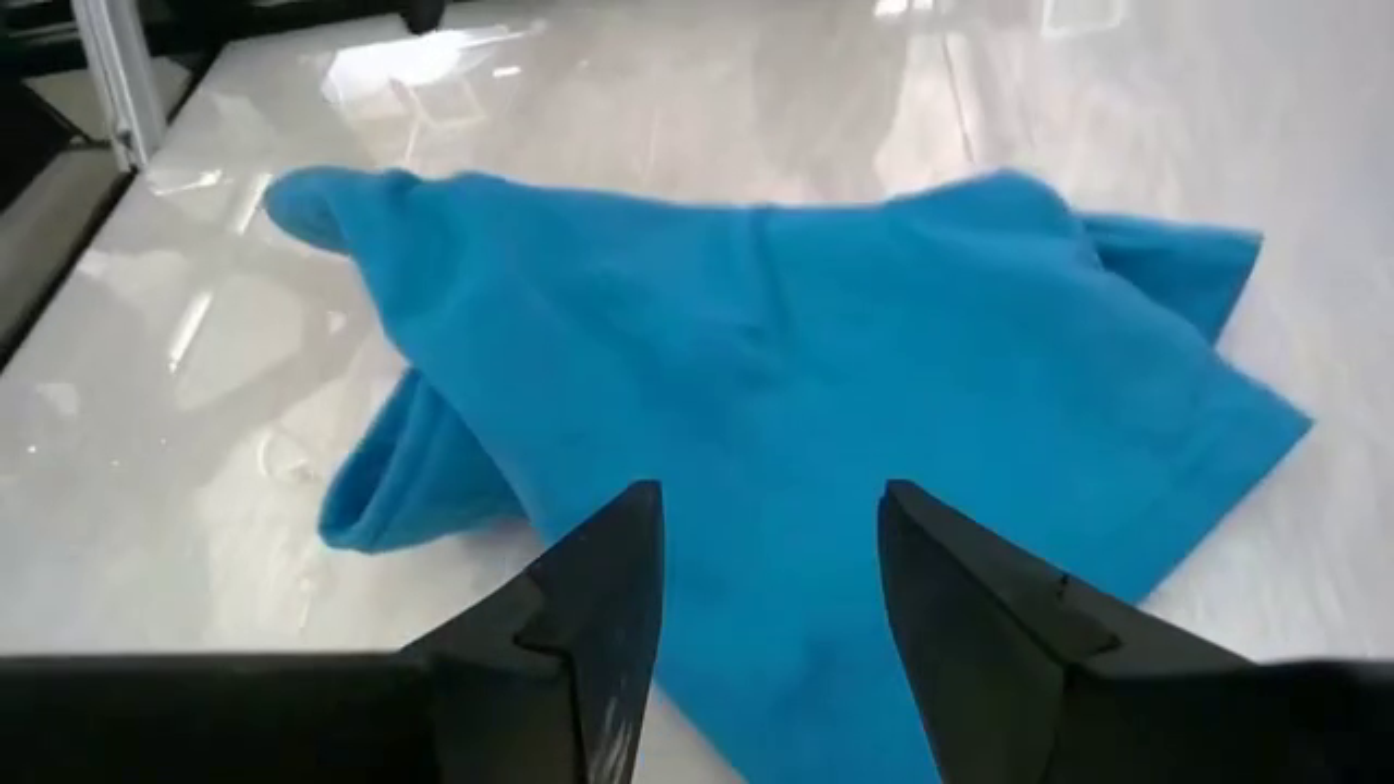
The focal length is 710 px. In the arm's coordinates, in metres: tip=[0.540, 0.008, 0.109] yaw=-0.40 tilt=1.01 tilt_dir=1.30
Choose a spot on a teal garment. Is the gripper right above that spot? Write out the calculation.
Teal garment: at (946, 338)
Where the gripper would land: (808, 670)
Gap right in the picture ≈ 0.050 m
Gap up in the picture ≈ 0.093 m
Picture right, in the arm's axes = (cos(yaw), sin(yaw)) = (cos(-0.40), sin(-0.40)) = (0.921, -0.389)
Picture up, in the arm's axes = (-sin(yaw), cos(yaw)) = (0.389, 0.921)
Move = gap right * picture right + gap up * picture up = 0.050 * (0.921, -0.389) + 0.093 * (0.389, 0.921) = (0.082, 0.066) m
Target = tip + move = (0.540, 0.008) + (0.082, 0.066) = (0.622, 0.074) m
Length of the move = sqrt(0.082^2 + 0.066^2) = 0.105 m
Lined up (within 0.02 m)? 0.105 >= 0.02, so no
